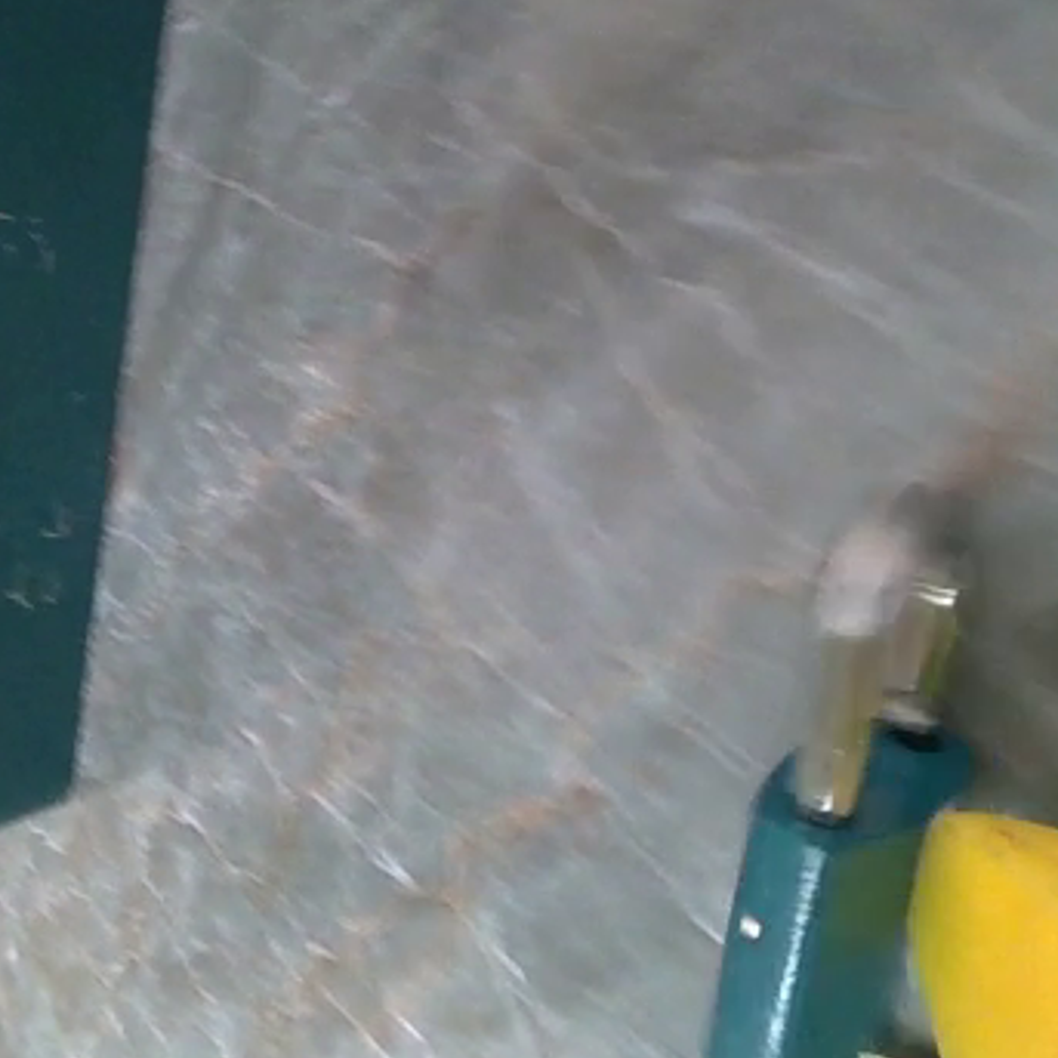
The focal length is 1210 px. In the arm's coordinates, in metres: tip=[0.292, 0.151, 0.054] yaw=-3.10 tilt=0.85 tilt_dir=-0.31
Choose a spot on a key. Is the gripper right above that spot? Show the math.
Key: at (840, 936)
Where the gripper would land: (707, 716)
Offset right in the picture ≈ 0.021 m
Offset up in the picture ≈ -0.008 m
Picture right, in the arm's axes = (cos(yaw), sin(yaw)) = (cos(-3.10), sin(-3.10)) = (-0.999, -0.042)
Picture up, in the arm's axes = (-sin(yaw), cos(yaw)) = (0.042, -0.999)
Move = offset right × picture right + offset up × picture up = 0.021 × (-0.999, -0.042) + (-0.008) × (0.042, -0.999) = (-0.021, 0.007) m
New position = tip + move = (0.292, 0.151) + (-0.021, 0.007) = (0.271, 0.158) m
Length of the move = √((-0.021)² + 0.007²) = 0.022 m
Lined up (within 0.02 m)? 0.022 ≥ 0.02, so no
